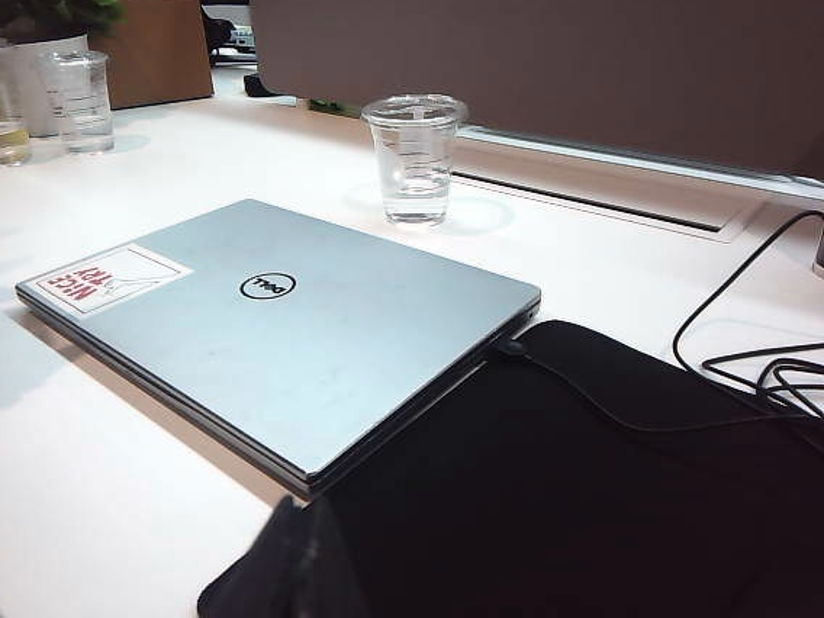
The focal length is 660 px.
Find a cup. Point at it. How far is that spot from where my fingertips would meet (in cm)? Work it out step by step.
Where the fingertips would meet: at (306, 524), depth ≈ 9.6 cm
Cup: at (412, 128), depth ≈ 56.5 cm
Ahead = object depth - fingertip depth = 56.5 - 9.6 = 46.9 cm
Right of the fingertips ≈ 4.7 cm
Down from the fingertips ≈ -15.7 cm
Distance = √(ahead² + right² + down²) = √(46.9² + 4.7² + (-15.7)²) = 49.7 cm
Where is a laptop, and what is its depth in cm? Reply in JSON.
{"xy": [296, 334], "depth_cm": 42.1}
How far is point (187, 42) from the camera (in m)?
1.151
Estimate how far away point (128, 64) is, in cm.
110.9
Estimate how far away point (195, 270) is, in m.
0.511
